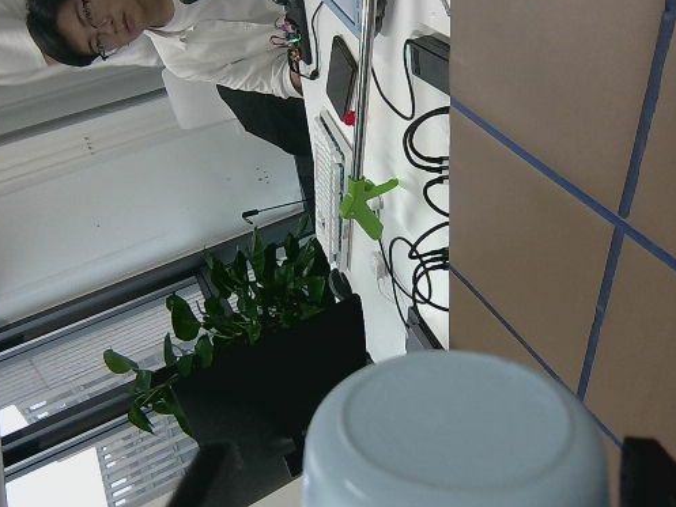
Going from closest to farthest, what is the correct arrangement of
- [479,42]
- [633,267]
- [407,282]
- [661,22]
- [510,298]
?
1. [661,22]
2. [633,267]
3. [479,42]
4. [510,298]
5. [407,282]

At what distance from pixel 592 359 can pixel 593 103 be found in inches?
10.08

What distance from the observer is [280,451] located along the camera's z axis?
1165 mm

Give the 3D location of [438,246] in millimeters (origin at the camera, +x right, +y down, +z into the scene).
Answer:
(152, -10, 940)

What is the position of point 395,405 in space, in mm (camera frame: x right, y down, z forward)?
(11, 29, 120)

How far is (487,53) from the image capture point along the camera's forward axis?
54.6 centimetres

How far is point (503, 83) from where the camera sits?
0.54 metres

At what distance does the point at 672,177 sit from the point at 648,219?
0.147 ft

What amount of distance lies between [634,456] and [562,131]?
0.41 m

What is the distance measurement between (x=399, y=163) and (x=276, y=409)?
0.46 metres

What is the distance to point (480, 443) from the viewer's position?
0.11 meters

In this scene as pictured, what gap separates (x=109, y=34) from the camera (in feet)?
4.45

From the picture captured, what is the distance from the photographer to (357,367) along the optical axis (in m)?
1.11

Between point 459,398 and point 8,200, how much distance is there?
3667 millimetres

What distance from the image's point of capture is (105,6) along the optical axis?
1324 mm

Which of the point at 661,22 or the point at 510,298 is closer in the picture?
the point at 661,22

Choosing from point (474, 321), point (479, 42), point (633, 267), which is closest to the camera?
point (633, 267)

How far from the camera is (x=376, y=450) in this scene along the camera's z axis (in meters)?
0.11

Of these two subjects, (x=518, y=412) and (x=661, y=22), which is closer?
(x=518, y=412)

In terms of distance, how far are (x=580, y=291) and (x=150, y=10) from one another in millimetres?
1223

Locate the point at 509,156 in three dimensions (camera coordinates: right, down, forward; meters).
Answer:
(0.161, -0.091, 0.579)

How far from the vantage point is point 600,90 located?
0.44 meters

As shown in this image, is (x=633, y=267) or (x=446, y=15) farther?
(x=446, y=15)
